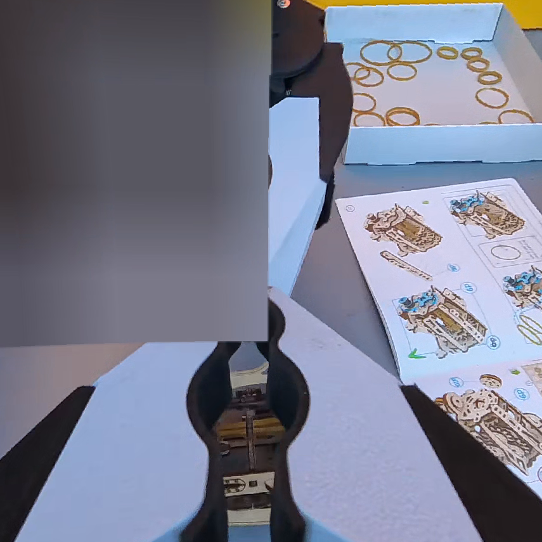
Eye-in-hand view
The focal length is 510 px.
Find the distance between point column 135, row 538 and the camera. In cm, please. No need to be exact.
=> 6
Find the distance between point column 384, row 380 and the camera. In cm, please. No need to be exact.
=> 10
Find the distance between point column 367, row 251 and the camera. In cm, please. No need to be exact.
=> 36
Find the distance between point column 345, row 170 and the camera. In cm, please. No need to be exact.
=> 41
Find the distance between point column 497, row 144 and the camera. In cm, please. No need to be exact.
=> 41
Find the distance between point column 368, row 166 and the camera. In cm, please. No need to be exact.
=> 42
